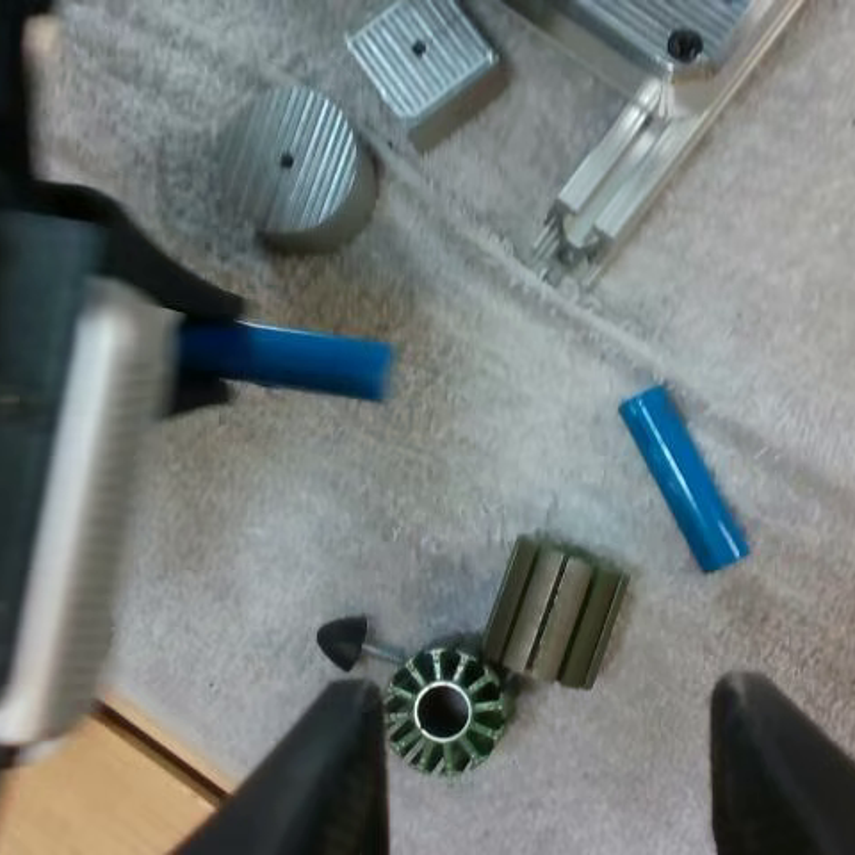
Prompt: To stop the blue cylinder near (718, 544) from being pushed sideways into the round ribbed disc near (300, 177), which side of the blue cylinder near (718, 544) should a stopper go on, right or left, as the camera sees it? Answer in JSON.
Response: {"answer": "left"}

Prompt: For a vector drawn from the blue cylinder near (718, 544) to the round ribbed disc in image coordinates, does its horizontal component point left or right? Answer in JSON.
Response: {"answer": "left"}

